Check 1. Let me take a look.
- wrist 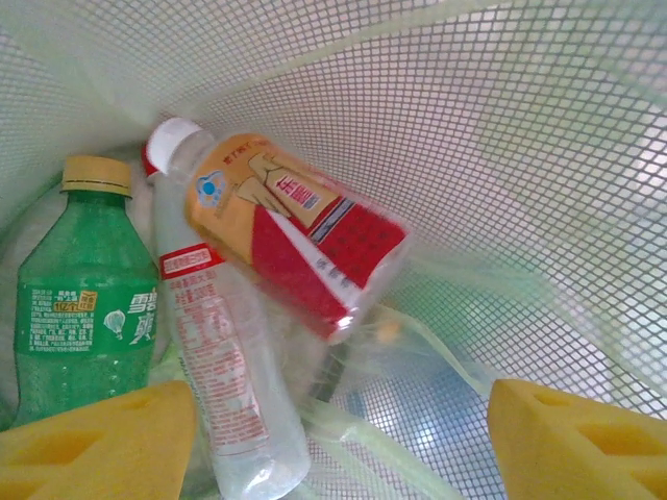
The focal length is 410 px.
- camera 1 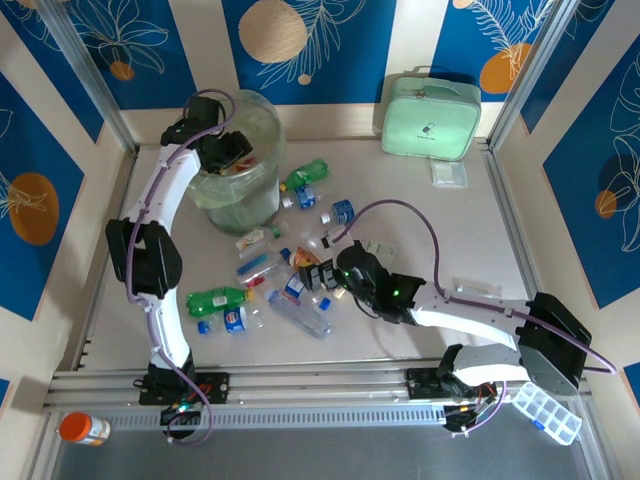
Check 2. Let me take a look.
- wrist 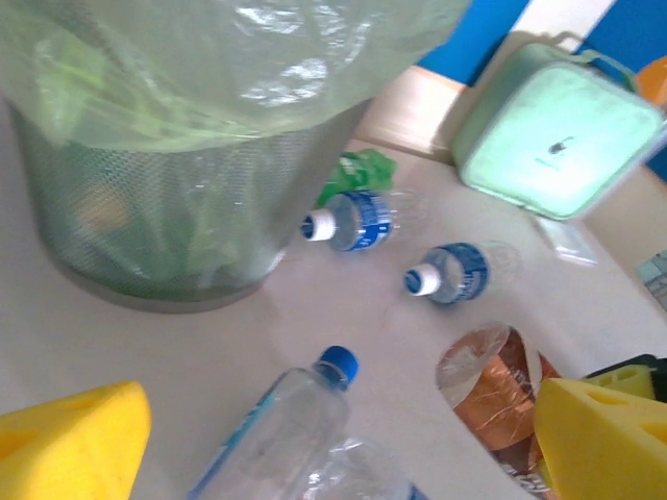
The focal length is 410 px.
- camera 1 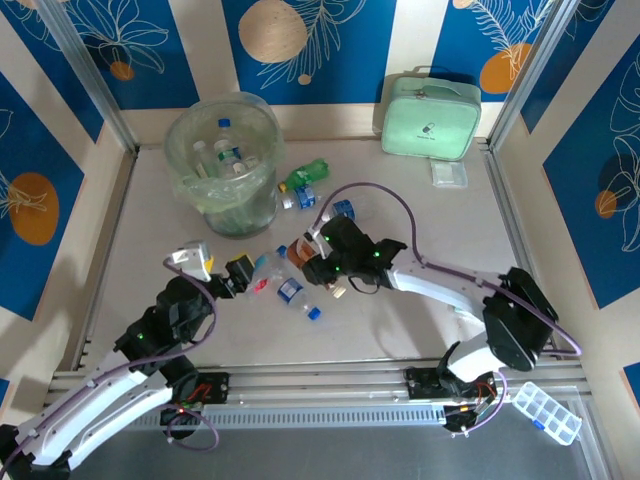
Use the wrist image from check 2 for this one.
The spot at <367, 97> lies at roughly 214 millimeters from the camera.
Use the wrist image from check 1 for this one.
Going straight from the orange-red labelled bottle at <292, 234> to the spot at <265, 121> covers 63 millimeters.
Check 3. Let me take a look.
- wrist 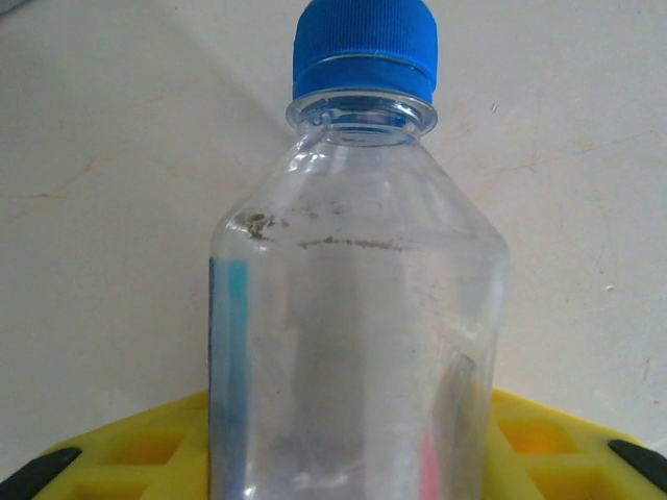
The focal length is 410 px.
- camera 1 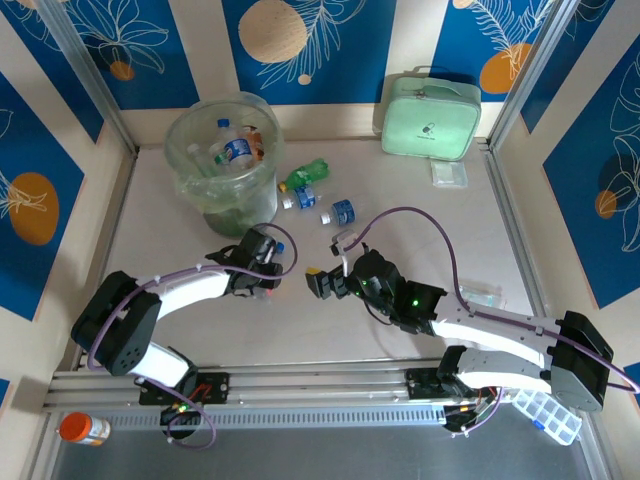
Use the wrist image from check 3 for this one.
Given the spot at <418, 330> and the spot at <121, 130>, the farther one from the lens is the spot at <121, 130>.
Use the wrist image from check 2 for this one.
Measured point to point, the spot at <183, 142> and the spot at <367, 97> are 96 millimeters apart.
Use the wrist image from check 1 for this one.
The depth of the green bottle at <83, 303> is 179 millimeters.
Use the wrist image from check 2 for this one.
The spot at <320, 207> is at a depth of 455 millimeters.
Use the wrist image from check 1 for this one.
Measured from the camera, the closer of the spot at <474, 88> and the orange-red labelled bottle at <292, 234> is the spot at <474, 88>.
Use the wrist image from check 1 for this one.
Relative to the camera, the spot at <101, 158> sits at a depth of 199 millimeters.
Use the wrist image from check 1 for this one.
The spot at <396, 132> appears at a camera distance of 165 millimeters.
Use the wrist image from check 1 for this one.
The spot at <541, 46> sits 111 millimeters from the camera.
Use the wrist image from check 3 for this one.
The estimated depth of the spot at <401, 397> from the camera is 59 millimeters.
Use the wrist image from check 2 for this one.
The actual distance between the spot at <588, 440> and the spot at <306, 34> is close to 159 millimeters.
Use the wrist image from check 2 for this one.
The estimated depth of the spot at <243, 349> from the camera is 325 millimeters.
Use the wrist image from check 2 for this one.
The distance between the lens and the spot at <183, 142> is 199 millimeters.
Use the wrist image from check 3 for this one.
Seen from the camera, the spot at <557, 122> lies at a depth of 122 millimeters.
